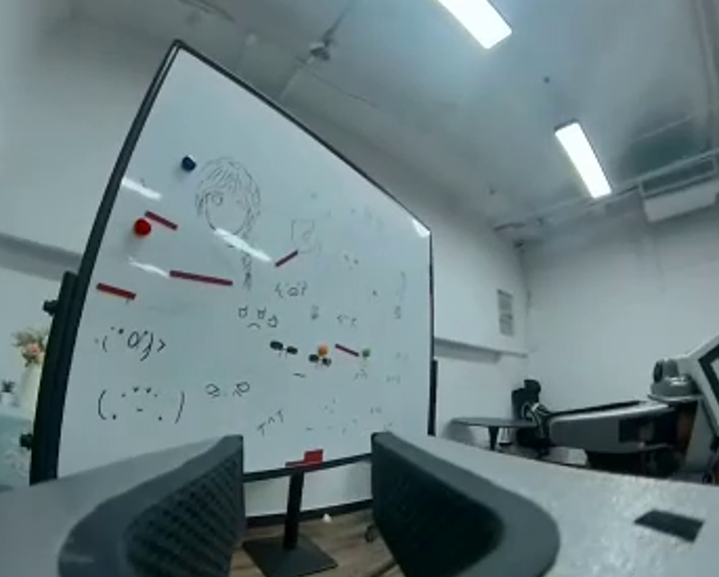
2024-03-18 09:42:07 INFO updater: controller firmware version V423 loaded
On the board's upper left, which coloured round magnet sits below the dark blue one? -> the red one
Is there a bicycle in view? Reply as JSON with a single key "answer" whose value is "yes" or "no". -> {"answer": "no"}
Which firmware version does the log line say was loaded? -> The log line says firmware version V423 was loaded.
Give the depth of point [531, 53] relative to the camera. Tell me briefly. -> Looks like 2.09 metres.
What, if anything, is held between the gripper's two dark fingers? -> nothing
